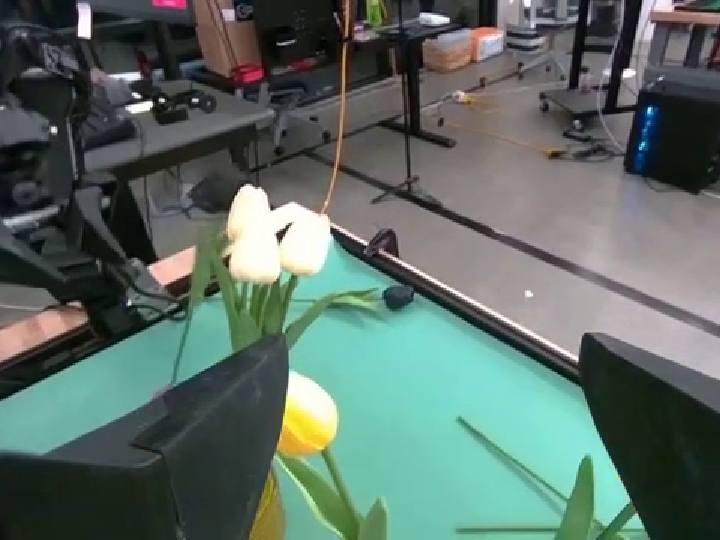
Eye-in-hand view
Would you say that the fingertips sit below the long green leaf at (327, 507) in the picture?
No.
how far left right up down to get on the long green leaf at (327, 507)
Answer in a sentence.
Centering the claw on the long green leaf at (327, 507) means moving it 4.6 cm left and 14.1 cm down.
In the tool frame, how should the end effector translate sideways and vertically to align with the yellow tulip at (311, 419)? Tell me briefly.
The gripper should go 4.8 cm left and 7.8 cm down.
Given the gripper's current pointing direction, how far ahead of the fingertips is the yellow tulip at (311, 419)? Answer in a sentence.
Along where the gripper points, the separation between its tips and the yellow tulip at (311, 419) is 7.7 cm.
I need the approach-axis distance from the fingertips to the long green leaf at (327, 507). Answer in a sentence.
The fingertips would draw level with the long green leaf at (327, 507) after a forward move of 8.9 cm.
